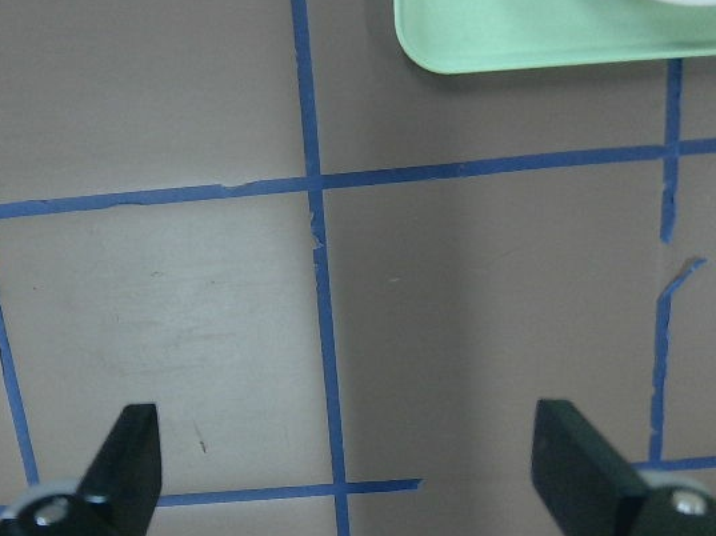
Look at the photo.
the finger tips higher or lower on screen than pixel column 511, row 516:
Higher.
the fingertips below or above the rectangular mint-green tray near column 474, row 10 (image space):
Below.
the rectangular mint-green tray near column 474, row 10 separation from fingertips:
32.9cm.
